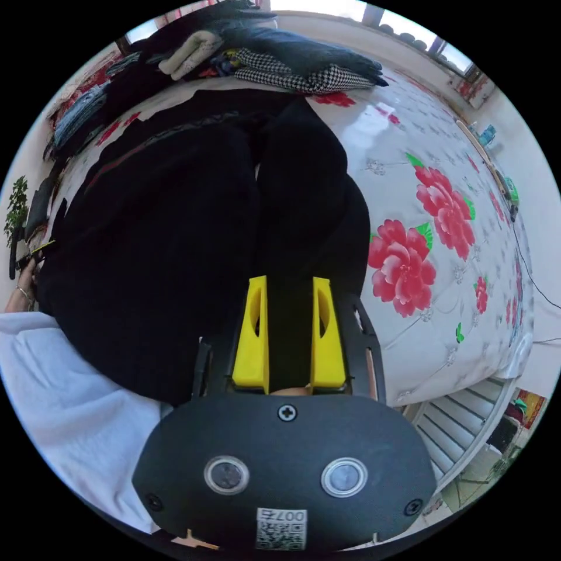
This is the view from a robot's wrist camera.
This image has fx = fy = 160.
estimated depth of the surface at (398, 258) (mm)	190
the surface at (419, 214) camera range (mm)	195
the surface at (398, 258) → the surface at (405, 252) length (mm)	17
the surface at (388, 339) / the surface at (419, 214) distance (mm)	205
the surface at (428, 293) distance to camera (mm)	186
